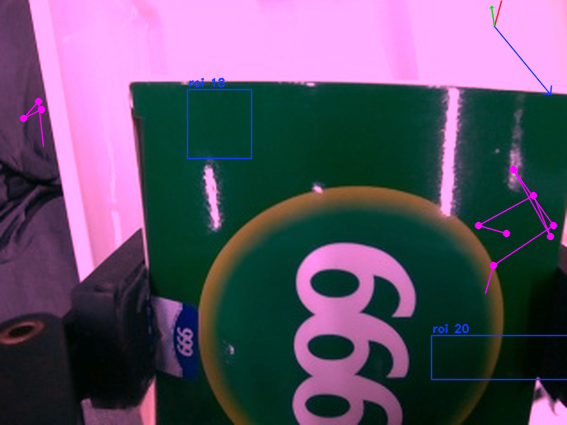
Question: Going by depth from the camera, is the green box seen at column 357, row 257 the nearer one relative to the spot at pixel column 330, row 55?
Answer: Yes

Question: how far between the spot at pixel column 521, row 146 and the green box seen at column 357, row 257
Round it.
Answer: About 3 cm

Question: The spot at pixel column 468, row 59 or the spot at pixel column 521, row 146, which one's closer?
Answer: The spot at pixel column 521, row 146

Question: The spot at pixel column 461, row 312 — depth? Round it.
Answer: About 7 cm

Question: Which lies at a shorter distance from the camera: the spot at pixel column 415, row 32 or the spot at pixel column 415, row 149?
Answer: The spot at pixel column 415, row 149

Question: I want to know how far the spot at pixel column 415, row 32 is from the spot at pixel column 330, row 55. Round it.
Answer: About 7 cm

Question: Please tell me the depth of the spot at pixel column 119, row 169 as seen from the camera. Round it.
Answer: About 31 cm

